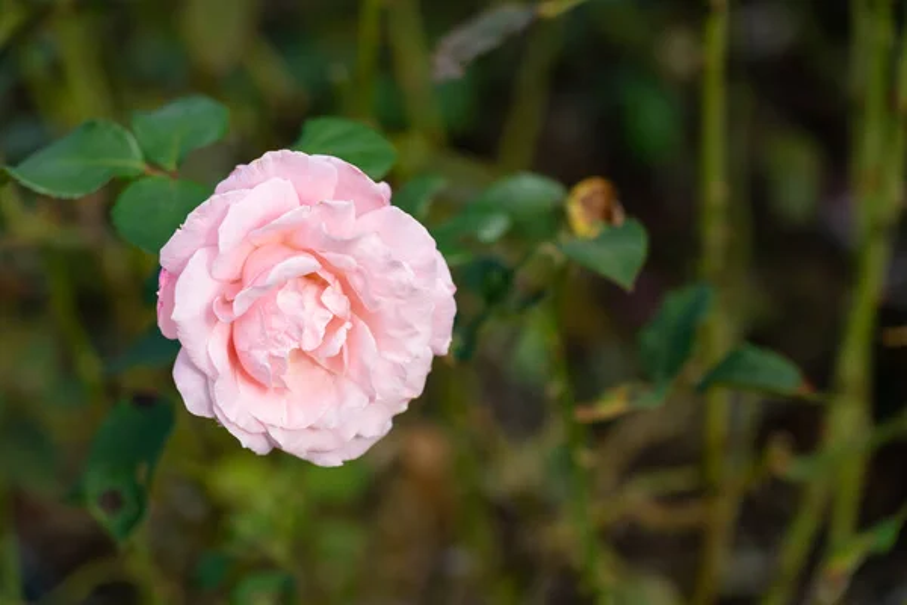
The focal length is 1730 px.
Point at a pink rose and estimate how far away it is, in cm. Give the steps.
Pixel: (303, 306)
Edges: (266, 155), (342, 460)
Span in pixels = √((342 − 266)² + (460 − 155)²) = 314 px
Physical span ≈ 8.4 cm
Depth = focal length × physical span ÷ span in pixels = 1730 × 8.4 ÷ 314 = 46.3 cm
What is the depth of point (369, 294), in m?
0.463
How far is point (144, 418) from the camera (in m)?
0.578
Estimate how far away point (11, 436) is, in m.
0.808
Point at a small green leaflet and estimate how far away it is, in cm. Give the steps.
Pixel: (126, 462)
Edges: (105, 527), (147, 395)
Span in pixels = √((147 − 105)² + (527 − 395)²) = 139 px
Physical span ≈ 4.5 cm
Depth = focal length × physical span ÷ span in pixels = 1730 × 4.5 ÷ 139 = 56.0 cm
